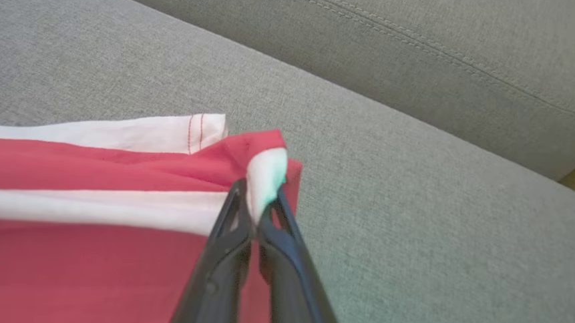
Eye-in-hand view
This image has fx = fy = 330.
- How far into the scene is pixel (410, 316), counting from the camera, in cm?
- 14.7 centimeters
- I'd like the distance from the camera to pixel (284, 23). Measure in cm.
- 30.0 centimeters
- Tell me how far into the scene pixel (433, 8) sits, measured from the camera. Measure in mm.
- 290 millimeters
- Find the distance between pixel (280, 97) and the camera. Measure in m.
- 0.187 meters
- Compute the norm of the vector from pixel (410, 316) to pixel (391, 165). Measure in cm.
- 7.5 centimeters
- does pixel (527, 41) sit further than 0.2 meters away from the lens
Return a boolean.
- true
